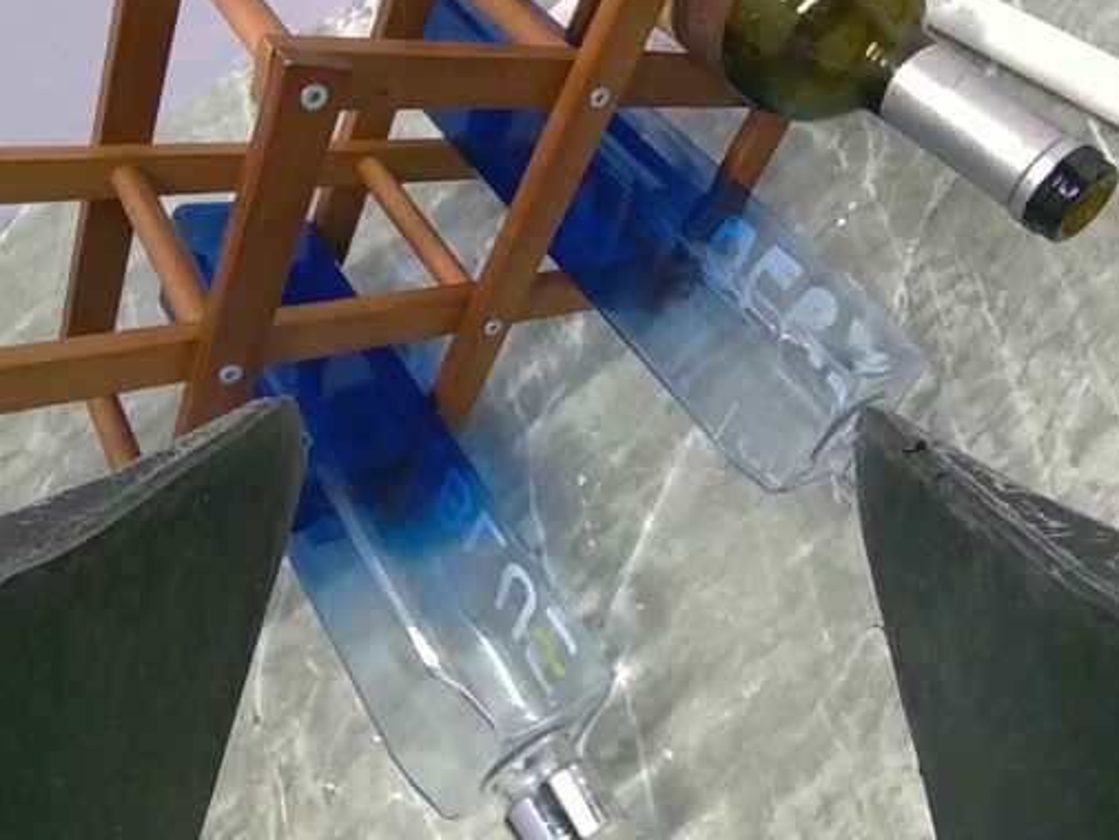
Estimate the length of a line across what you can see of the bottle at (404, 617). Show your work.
True size: about 7.6 cm
Edge pixels: (339, 658), (524, 544)
Size in the image = sqrt((524 - 339)^2 + (658 - 544)^2) = 217 px
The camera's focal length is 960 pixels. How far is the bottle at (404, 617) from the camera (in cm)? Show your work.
Depth = focal length * true size / size in the image = 960 * 7.6 / 217 = 33.6 cm
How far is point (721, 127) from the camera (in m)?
0.502
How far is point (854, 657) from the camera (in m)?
0.368
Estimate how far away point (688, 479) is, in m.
0.419
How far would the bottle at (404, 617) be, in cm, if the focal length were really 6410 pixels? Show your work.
Depth = focal length * true size / size in the image = 6410 * 7.6 / 217 = 224.5 cm
